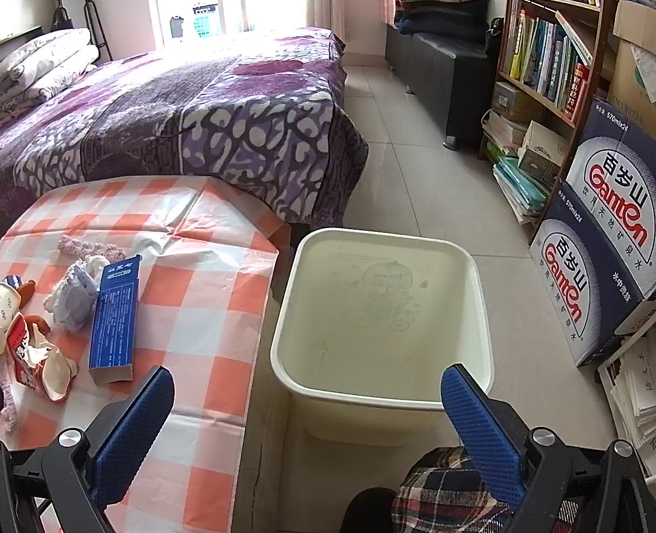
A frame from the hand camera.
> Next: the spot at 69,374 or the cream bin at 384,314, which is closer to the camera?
the spot at 69,374
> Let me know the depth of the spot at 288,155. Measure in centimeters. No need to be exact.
around 53 centimeters
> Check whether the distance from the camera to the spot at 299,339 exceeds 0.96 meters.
no
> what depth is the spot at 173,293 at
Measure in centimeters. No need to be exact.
around 35 centimeters
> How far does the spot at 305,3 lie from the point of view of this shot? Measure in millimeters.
around 1762 millimeters
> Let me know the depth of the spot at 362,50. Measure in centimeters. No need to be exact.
around 208 centimeters
